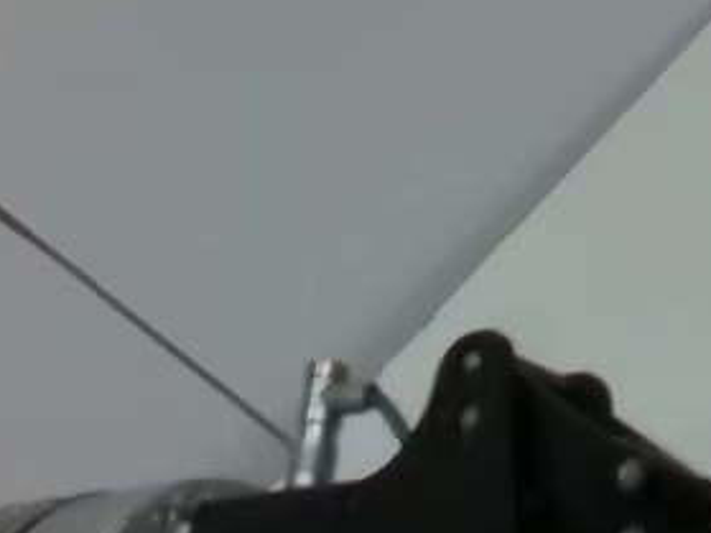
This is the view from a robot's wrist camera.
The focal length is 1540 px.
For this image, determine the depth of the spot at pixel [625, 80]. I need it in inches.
It's about 29.8 in away.

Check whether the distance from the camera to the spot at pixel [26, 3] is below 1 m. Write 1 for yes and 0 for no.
1

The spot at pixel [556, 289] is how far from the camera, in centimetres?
I'd say 68.4 cm.

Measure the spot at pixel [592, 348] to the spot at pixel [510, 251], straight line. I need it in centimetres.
Estimated: 10.6 cm.

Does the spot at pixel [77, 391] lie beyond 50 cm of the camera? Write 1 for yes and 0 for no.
1

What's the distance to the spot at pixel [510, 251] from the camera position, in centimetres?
73.2 cm.

